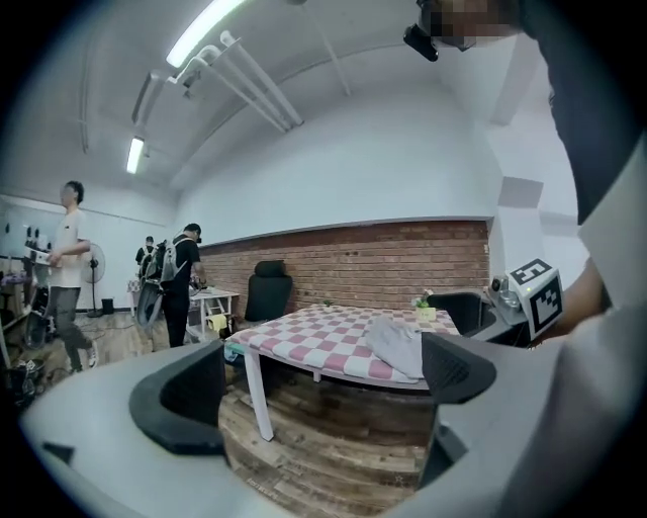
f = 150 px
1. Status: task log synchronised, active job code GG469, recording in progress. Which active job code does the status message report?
GG469
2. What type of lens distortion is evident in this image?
Wide-angle fisheye distortion.
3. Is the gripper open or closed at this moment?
The gripper is open, with its two jaws spread well apart.
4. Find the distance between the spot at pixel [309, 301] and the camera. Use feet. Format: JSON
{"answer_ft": 4.5}
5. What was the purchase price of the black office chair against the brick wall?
The photo cannot show that.
